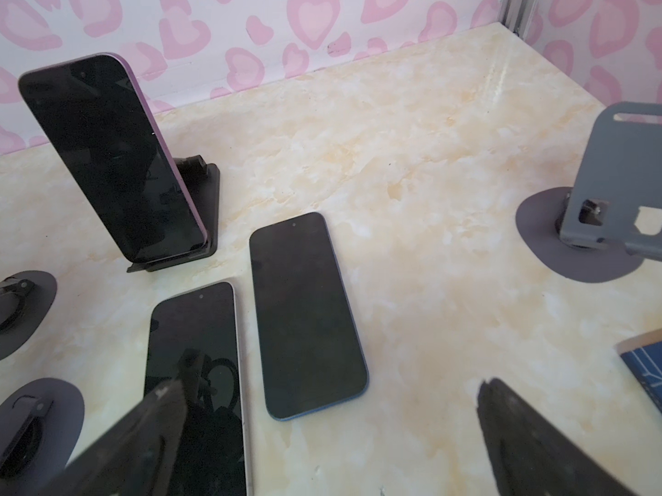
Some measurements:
Would a small rightward step of the gripper, as seen by the wrist camera, shrink its side-to-side gap to the purple phone? No
Could the gripper sweep through the whole left half of the photo and hit the purple phone? Yes
